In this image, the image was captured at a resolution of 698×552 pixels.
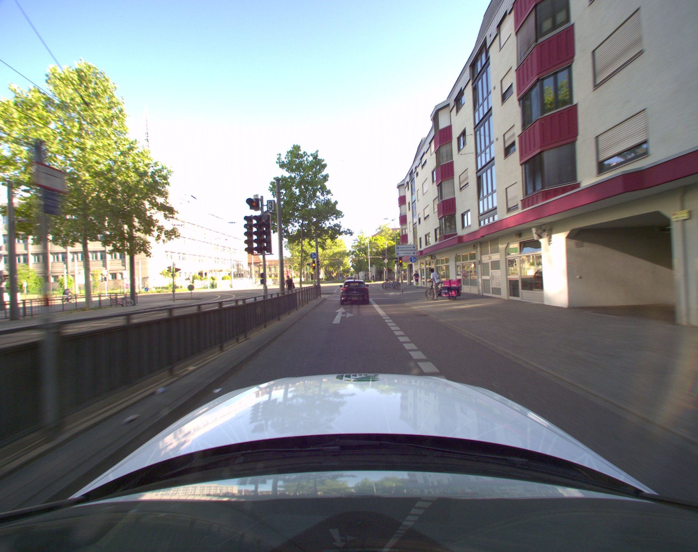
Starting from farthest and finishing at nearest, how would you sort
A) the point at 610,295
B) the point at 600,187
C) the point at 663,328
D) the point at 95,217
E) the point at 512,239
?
the point at 95,217 → the point at 512,239 → the point at 610,295 → the point at 600,187 → the point at 663,328

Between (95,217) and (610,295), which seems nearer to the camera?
(610,295)

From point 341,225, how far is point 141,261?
6507 cm

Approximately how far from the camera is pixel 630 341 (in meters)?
5.22

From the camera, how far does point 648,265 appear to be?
9.95 metres

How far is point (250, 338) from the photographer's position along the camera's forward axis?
6.28 meters

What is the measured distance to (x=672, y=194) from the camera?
6569mm

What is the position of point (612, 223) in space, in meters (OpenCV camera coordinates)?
(8.92, -1.73, 9.02)

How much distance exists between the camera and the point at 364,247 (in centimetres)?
6851

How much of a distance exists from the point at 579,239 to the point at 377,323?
27.5 ft

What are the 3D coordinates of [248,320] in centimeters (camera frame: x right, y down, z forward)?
(-260, 113, 646)

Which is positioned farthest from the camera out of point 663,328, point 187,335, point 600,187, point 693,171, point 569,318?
point 569,318

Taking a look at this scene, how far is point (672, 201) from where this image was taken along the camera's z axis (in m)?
6.55

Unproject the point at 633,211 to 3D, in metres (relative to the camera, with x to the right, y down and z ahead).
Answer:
(8.01, -1.79, 7.48)

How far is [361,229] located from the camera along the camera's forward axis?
68580 millimetres

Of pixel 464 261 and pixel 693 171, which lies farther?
pixel 464 261

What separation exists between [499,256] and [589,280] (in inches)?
182

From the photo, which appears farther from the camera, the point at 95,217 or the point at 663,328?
the point at 95,217

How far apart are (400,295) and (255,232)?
47.7ft

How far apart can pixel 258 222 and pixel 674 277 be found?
1189cm

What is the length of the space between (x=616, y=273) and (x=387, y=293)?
51.6 ft

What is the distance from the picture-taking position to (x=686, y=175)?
5.66 meters

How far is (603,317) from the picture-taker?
7.70 m
